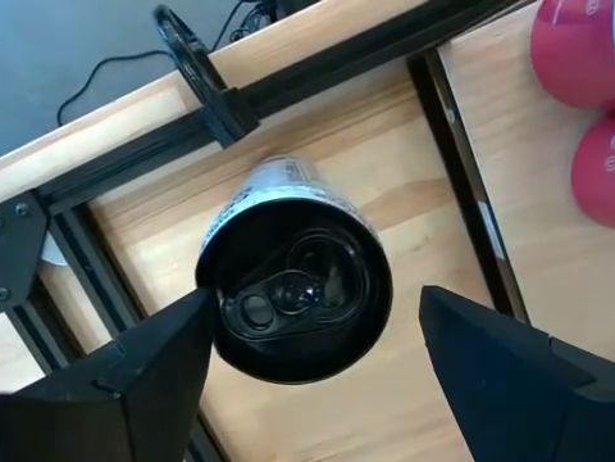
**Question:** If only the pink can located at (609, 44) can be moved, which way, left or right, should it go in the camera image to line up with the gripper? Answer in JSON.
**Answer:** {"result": "left"}

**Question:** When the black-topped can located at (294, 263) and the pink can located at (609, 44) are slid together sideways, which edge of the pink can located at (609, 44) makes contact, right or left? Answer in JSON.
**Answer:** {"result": "left"}

